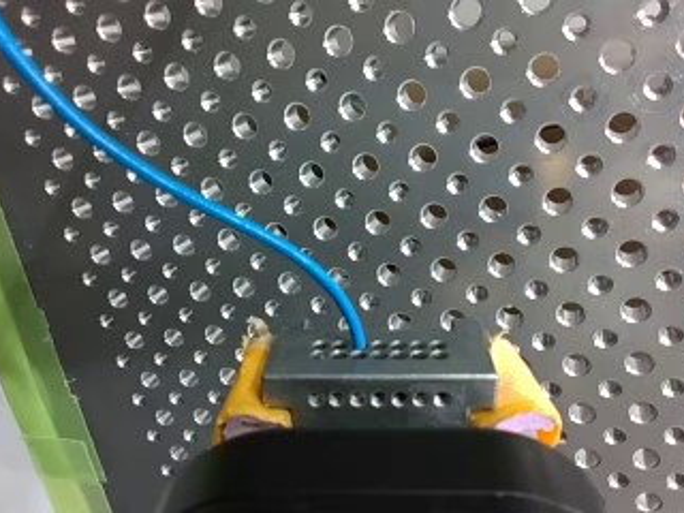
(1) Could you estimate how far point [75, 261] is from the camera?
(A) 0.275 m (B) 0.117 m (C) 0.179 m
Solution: A
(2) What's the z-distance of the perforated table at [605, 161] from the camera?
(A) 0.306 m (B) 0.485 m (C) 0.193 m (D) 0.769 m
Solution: C
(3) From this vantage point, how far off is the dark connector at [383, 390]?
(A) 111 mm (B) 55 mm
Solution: A
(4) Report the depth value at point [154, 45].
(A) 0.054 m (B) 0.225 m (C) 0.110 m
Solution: B
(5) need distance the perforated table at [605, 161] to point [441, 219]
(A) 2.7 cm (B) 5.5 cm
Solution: B
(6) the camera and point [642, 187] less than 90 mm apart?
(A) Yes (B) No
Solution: B
